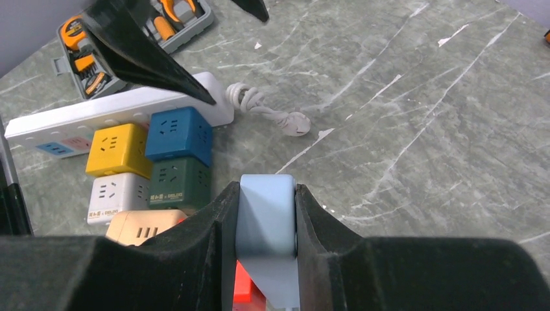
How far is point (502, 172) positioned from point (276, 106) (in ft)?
0.890

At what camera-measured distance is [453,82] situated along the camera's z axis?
1.114 ft

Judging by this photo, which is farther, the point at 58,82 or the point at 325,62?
the point at 58,82

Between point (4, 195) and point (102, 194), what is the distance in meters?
0.241

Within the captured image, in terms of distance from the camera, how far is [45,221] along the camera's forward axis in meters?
0.413

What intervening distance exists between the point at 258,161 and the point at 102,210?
19.1cm

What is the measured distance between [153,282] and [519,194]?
1.187 ft

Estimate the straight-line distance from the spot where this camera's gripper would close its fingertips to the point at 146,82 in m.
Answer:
0.147

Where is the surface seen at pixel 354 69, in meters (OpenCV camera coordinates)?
(0.100, -0.113, 0.376)

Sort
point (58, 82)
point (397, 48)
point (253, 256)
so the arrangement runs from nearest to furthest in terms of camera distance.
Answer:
point (253, 256), point (397, 48), point (58, 82)

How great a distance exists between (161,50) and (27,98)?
499 mm

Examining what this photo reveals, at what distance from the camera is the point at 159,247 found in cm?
6.8

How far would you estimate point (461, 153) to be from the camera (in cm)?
31.3

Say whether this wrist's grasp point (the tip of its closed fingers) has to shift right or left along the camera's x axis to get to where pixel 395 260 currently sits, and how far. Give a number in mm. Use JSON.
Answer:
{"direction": "right", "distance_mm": 19}

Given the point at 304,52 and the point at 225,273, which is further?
the point at 304,52

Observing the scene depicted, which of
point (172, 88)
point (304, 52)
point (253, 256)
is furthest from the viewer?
point (304, 52)

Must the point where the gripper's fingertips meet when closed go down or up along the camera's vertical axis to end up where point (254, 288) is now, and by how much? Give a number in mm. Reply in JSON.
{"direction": "down", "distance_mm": 68}

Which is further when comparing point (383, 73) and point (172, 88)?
point (383, 73)

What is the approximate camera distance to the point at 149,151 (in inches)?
12.90

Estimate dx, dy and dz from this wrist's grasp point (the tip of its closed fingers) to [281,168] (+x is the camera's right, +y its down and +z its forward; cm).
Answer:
(0.8, -0.1, 20.6)

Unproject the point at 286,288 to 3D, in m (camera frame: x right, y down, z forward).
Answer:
(0.003, 0.074, 0.153)

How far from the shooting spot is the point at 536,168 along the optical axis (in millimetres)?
292

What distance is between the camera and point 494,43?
13.50 inches

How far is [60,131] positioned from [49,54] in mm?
271

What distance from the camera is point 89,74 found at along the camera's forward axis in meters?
0.468

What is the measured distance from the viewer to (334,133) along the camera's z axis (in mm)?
354

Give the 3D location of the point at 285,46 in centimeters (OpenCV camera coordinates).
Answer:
(0.8, -15.9, 41.3)
